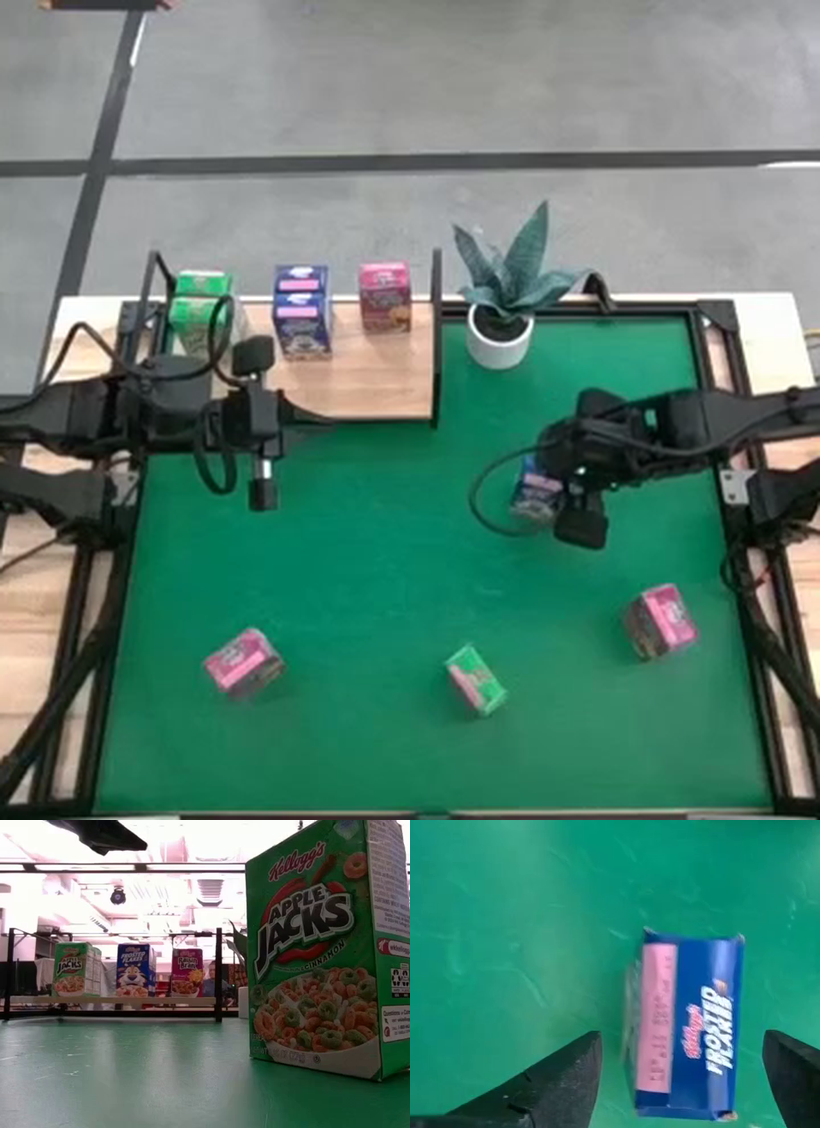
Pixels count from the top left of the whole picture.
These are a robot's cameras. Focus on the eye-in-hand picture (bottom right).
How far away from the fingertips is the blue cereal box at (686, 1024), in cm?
Roughly 1.2 centimeters.
